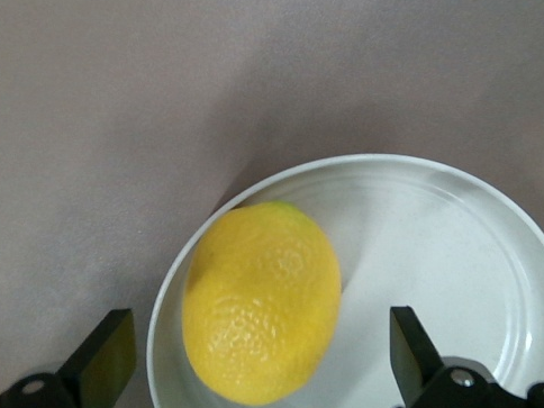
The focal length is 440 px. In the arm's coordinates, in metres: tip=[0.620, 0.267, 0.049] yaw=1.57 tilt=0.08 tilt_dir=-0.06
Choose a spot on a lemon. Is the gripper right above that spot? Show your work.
Lemon: pixel (261, 304)
Going straight down, the gripper lands at: (262, 314)
Offset right in the picture ≈ 0.000 m
Offset up in the picture ≈ 0.004 m
Picture right, in the arm's axes = (cos(yaw), sin(yaw)) = (cos(1.57), sin(1.57)) = (0.001, 1.000)
Picture up, in the arm's axes = (-sin(yaw), cos(yaw)) = (-1.000, 0.001)
Move = offset right × picture right + offset up × picture up = 0.000 × (0.001, 1.000) + 0.004 × (-1.000, 0.001) = (-0.004, 0.000) m
New position = tip + move = (0.620, 0.267) + (-0.004, 0.000) = (0.616, 0.267) m
Distance to move = √((-0.004)² + 0.000²) = 0.004 m
Lined up (within 0.02 m)? 0.004 < 0.02, so yes
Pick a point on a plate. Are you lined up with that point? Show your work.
Plate: pixel (469, 255)
Going straight down, the gripper lands at: (262, 314)
Offset right in the picture ≈ 0.099 m
Offset up in the picture ≈ -0.002 m
Picture right, in the arm's axes = (cos(yaw), sin(yaw)) = (cos(1.57), sin(1.57)) = (0.001, 1.000)
Picture up, in the arm's axes = (-sin(yaw), cos(yaw)) = (-1.000, 0.001)
Move = offset right × picture right + offset up × picture up = 0.099 × (0.001, 1.000) + (-0.002) × (-1.000, 0.001) = (0.002, 0.099) m
New position = tip + move = (0.620, 0.267) + (0.002, 0.099) = (0.622, 0.366) m
Distance to move = √(0.002² + 0.099²) = 0.099 m
Lined up (within 0.02 m)? 0.099 ≥ 0.02, so no
